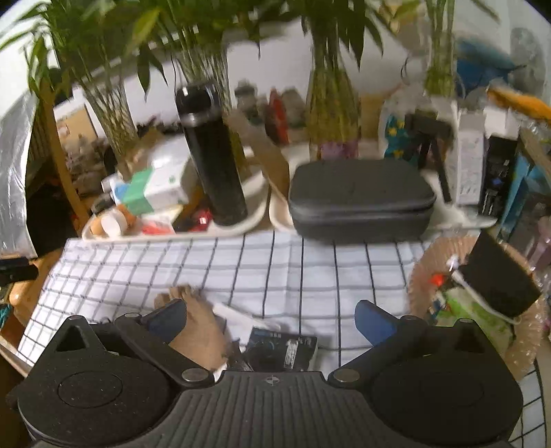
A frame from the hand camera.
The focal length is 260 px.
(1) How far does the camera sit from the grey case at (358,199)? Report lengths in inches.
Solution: 12.3 inches
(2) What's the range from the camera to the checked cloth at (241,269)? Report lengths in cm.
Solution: 36.7 centimeters
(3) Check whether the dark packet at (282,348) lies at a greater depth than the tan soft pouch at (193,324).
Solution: No
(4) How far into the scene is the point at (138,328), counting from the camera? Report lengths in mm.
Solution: 78 millimeters
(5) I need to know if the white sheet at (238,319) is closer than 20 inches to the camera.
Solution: Yes
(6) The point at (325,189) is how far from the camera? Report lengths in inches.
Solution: 13.5 inches
